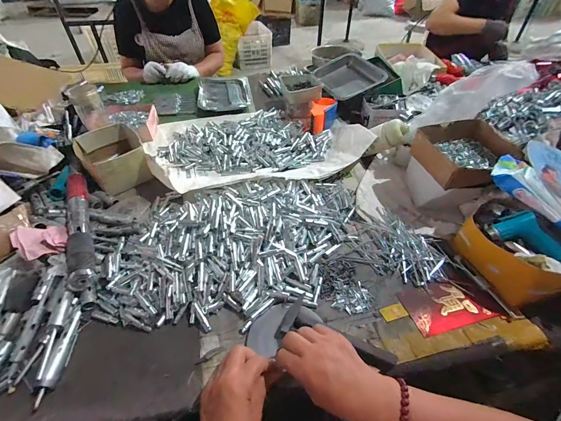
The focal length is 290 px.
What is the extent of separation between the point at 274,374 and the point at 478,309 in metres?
0.375

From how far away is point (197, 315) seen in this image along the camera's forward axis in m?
0.486

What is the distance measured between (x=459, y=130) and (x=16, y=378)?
3.215ft

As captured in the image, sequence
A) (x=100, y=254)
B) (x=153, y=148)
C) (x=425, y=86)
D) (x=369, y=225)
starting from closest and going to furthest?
(x=100, y=254) → (x=369, y=225) → (x=153, y=148) → (x=425, y=86)

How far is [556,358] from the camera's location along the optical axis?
868 mm

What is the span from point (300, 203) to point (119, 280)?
0.388m

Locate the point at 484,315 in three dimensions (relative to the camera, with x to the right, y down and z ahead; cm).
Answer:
(35.0, 18.1, 50.2)

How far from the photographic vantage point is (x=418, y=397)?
35.1cm

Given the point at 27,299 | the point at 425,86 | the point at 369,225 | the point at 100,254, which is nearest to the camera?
the point at 27,299

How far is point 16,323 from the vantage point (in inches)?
18.73

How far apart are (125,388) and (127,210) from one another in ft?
1.212

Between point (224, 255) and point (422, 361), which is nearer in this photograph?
point (422, 361)

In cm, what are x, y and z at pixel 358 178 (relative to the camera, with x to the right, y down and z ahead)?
(21.1, -8.6, 79.2)

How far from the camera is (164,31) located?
1.320 m

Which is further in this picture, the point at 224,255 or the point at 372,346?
the point at 224,255

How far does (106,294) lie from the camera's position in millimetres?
519

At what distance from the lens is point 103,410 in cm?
40.5

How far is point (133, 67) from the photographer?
139.6 centimetres

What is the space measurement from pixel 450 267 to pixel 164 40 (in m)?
1.451

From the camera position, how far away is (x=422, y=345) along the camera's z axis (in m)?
0.463

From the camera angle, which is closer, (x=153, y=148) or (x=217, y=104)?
(x=153, y=148)

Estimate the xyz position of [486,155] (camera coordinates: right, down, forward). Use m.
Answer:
(0.489, -0.130, 0.694)

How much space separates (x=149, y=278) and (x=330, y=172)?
476 millimetres
